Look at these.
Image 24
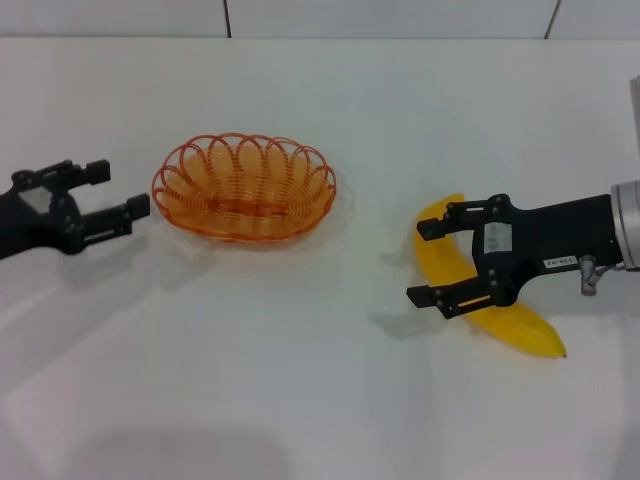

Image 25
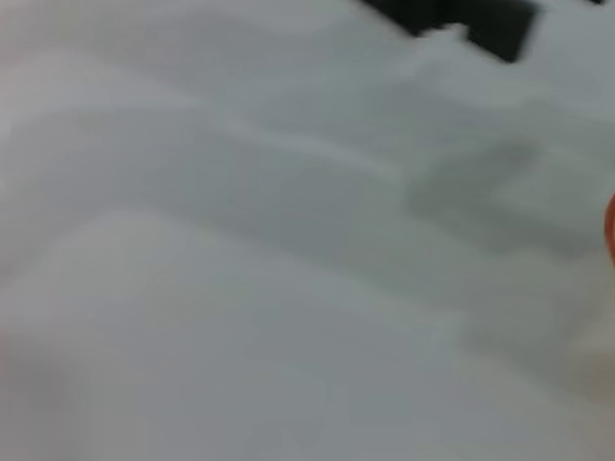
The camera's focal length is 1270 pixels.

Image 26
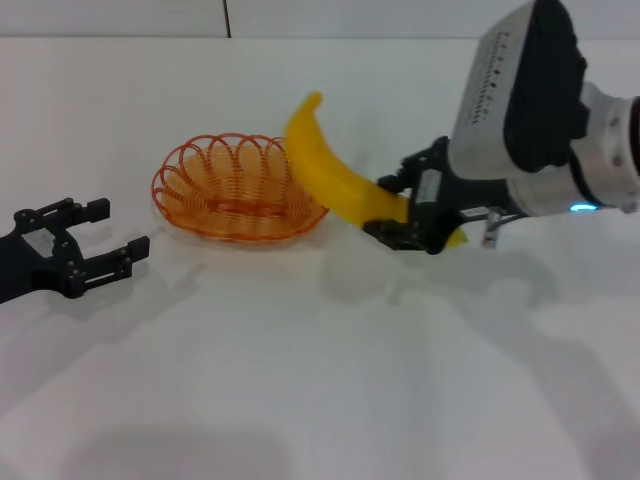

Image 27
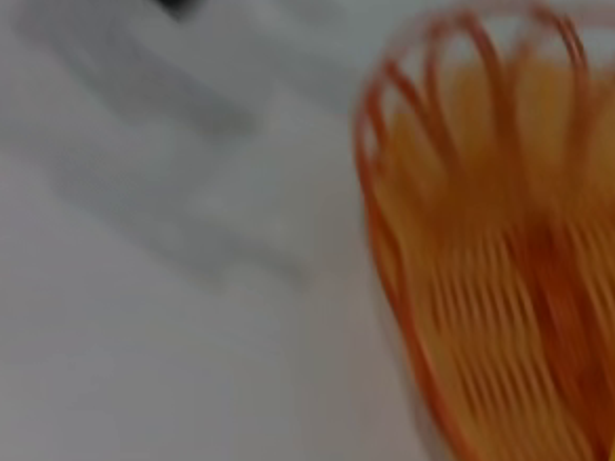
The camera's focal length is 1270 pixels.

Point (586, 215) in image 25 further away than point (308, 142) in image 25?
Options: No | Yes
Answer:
No
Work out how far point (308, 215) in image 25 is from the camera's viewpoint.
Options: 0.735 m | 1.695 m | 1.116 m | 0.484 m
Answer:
0.484 m
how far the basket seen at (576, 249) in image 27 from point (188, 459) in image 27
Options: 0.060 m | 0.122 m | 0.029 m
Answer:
0.122 m
